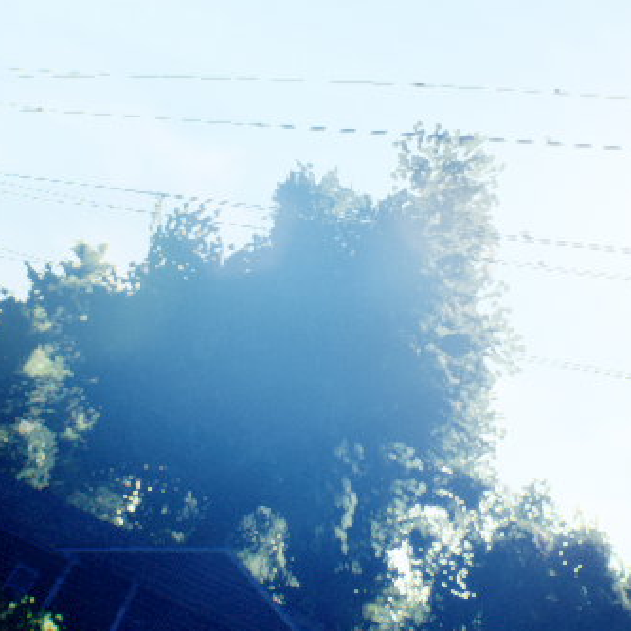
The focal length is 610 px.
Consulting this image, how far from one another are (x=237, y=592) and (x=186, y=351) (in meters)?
11.1

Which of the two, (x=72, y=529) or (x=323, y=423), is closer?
(x=323, y=423)

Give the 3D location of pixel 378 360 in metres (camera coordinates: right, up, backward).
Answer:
(3.24, -2.09, -30.70)

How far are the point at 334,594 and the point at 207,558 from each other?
14094 mm

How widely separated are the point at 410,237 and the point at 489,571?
39729mm

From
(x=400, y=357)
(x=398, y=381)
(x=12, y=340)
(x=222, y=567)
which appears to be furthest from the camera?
(x=12, y=340)

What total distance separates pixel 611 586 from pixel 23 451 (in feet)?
170

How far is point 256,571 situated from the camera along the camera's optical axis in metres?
71.3

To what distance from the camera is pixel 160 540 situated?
68082 mm

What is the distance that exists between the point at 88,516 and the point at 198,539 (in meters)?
6.45

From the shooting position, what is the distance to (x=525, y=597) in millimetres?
51603

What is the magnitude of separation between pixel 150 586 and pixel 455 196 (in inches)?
913

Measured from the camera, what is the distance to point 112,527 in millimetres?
33883

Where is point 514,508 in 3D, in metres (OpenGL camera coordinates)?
(17.64, -16.46, -55.25)

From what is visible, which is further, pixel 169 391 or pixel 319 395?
pixel 169 391

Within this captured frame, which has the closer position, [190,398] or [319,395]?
[319,395]

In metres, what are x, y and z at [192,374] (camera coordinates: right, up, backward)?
(-6.29, -2.84, -33.11)

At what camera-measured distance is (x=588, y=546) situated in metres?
51.0

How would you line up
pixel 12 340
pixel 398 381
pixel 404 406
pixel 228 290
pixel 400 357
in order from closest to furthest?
pixel 228 290
pixel 400 357
pixel 398 381
pixel 404 406
pixel 12 340

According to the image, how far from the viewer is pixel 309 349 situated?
28.8 metres

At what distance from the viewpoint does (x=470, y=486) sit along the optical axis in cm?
4771

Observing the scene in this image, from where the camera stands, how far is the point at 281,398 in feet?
88.7

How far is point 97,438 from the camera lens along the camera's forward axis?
4290 cm
